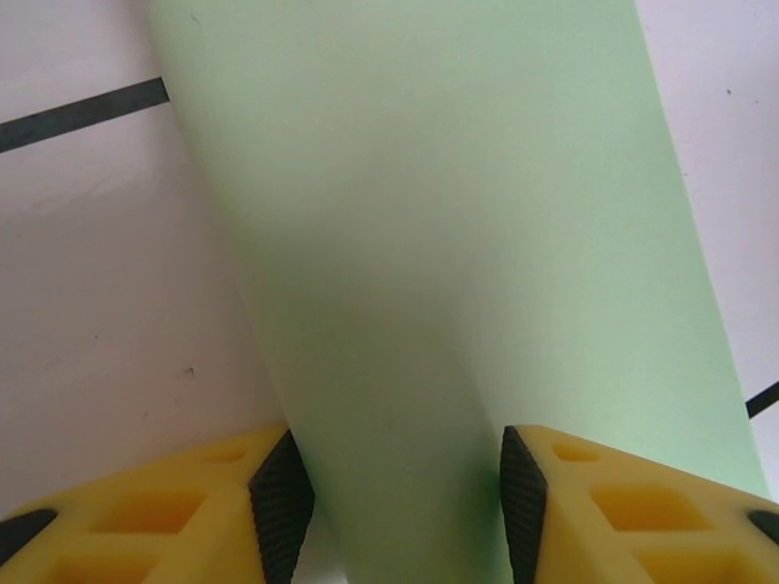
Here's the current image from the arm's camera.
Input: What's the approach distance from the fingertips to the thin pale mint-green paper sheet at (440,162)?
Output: Still 1.1 inches.
